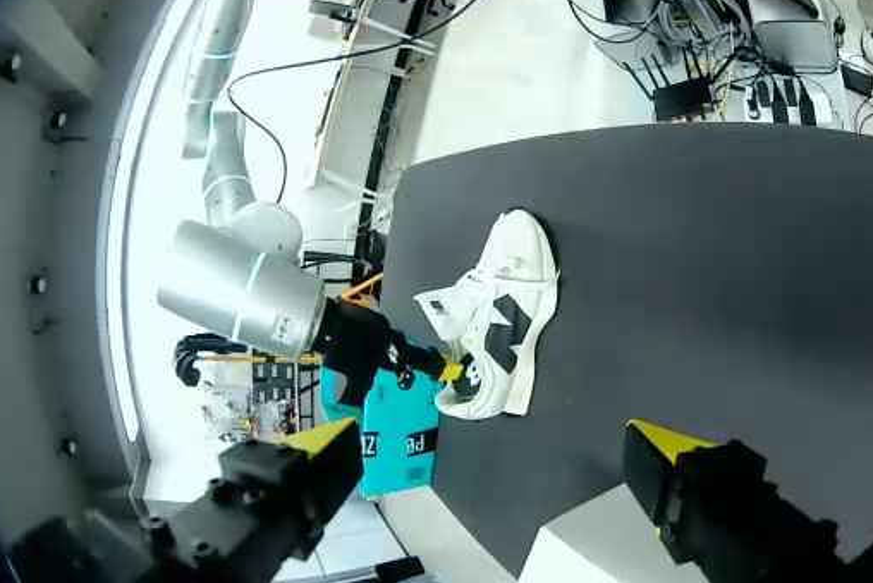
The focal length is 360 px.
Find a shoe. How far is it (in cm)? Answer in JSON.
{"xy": [492, 315], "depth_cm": 44.6}
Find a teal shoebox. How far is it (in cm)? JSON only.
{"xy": [397, 420], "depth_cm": 62.5}
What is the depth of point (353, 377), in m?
0.363
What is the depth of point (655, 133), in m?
0.351
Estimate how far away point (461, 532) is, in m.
1.928
